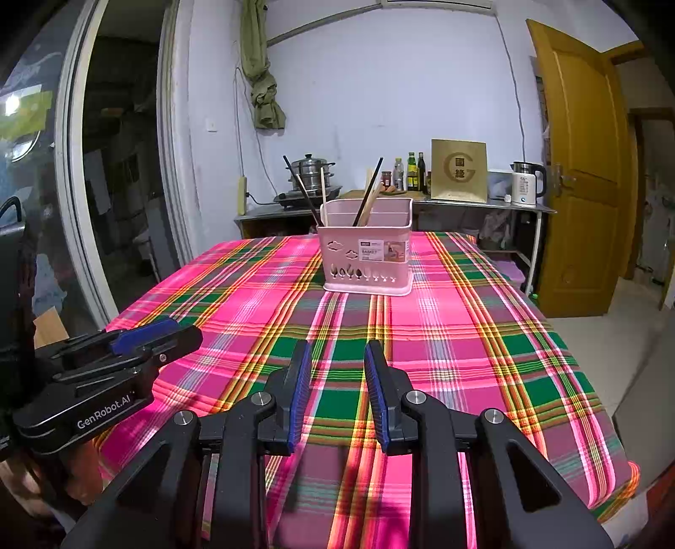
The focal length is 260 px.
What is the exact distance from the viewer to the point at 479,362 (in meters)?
0.24

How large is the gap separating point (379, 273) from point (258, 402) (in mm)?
342

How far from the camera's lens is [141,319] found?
15.40 inches

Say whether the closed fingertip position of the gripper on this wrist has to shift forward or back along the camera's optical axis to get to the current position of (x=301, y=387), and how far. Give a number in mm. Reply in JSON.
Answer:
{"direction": "back", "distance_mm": 41}

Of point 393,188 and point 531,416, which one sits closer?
point 531,416

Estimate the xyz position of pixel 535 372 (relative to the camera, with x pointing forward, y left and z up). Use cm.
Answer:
(20.7, -21.7, -9.6)

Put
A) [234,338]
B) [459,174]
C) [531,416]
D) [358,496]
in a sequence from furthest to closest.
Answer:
[459,174] > [234,338] > [531,416] > [358,496]

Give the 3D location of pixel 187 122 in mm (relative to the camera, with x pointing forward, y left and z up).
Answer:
(991, 767, 832)

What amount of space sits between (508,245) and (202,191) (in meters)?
1.85

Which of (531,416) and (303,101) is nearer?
(531,416)

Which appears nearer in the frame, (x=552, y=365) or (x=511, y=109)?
(x=552, y=365)

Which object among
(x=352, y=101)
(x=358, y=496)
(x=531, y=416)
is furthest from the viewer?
(x=352, y=101)

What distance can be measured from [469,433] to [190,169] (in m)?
1.46

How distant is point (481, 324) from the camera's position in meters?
0.30

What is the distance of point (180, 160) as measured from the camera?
1.06 m

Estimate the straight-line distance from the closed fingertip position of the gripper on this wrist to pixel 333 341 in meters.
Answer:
0.18

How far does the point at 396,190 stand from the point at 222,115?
1.17m

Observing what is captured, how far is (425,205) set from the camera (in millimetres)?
1511

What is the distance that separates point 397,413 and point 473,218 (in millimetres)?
1686

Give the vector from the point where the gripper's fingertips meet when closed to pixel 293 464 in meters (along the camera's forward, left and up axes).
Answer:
(0.038, 0.034, -0.106)

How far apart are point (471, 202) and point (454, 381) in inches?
46.89

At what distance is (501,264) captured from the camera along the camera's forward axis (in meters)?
1.36

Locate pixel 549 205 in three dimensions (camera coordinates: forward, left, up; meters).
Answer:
(1.029, -1.190, 0.434)

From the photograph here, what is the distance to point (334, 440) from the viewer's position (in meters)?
0.19

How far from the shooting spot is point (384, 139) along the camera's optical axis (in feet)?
4.90

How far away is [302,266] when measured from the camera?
0.55 meters

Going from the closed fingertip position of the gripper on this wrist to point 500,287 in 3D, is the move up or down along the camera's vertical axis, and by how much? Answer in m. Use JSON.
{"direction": "up", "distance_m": 0.029}
